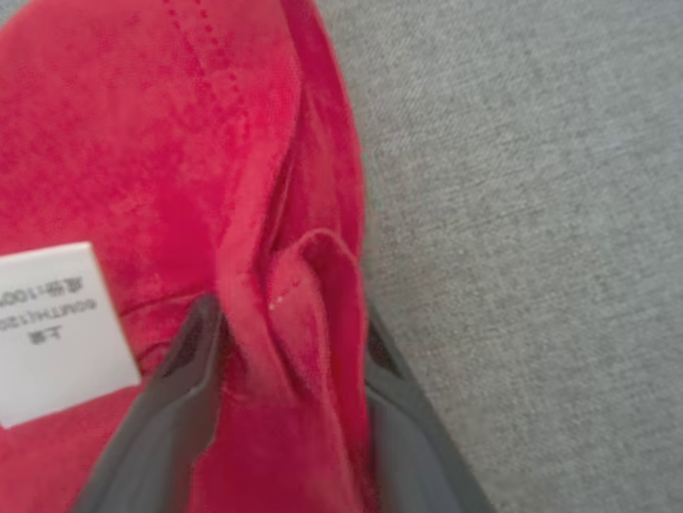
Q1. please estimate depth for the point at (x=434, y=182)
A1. It's about 103 mm away.

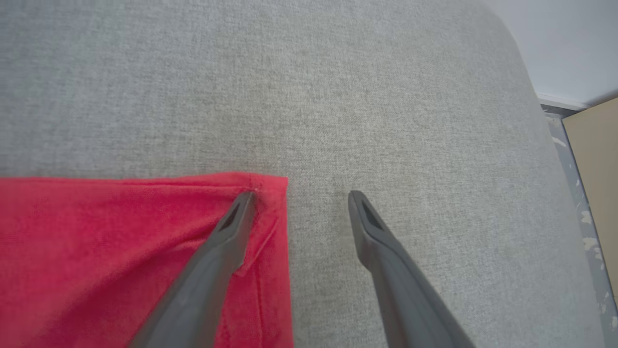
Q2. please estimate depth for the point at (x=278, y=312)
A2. It's about 95 mm away.

